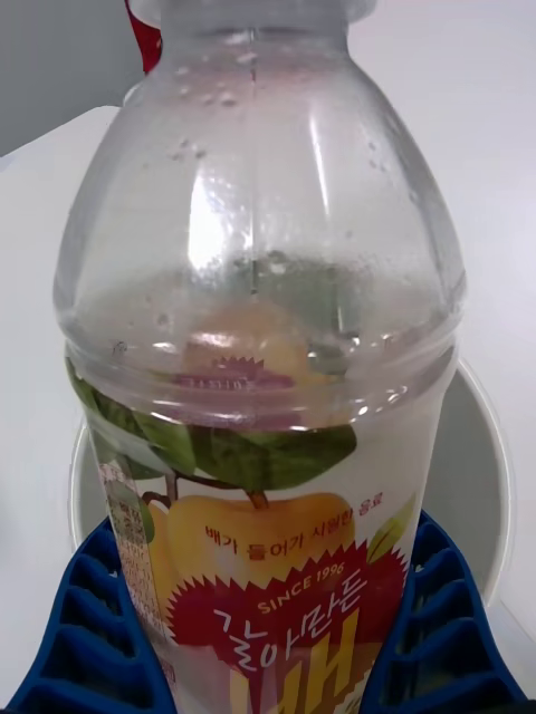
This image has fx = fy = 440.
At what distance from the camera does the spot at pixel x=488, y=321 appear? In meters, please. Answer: 0.459 meters
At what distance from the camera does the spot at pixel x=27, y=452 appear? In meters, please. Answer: 0.452 meters
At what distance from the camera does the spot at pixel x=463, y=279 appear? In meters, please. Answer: 0.469 meters
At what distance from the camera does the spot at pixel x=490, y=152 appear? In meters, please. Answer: 0.534 meters
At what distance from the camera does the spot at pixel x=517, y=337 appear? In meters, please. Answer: 0.450 meters
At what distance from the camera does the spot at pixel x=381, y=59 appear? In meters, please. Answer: 0.609 meters
